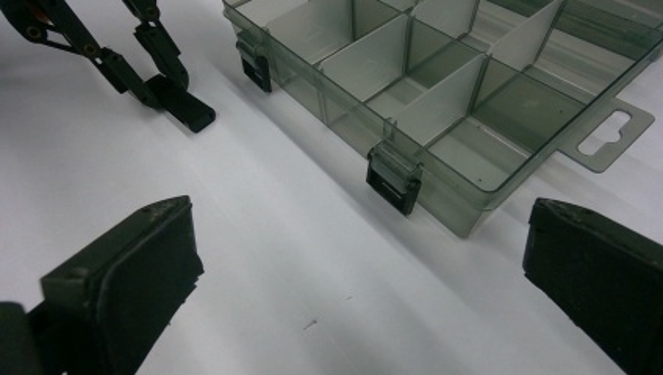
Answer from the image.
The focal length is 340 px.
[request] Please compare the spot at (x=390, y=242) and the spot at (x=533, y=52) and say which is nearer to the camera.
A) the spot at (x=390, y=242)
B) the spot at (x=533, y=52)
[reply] A
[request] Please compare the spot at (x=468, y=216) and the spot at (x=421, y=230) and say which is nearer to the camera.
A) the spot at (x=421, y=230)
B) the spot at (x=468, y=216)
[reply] B
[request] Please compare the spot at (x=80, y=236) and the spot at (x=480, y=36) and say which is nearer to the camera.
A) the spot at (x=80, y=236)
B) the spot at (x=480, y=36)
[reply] A
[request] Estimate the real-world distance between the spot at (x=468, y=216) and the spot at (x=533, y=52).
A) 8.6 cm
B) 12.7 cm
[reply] B
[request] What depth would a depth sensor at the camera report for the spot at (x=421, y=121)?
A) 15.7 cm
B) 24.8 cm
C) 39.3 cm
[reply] A
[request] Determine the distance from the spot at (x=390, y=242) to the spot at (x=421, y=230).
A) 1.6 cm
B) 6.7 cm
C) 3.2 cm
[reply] A
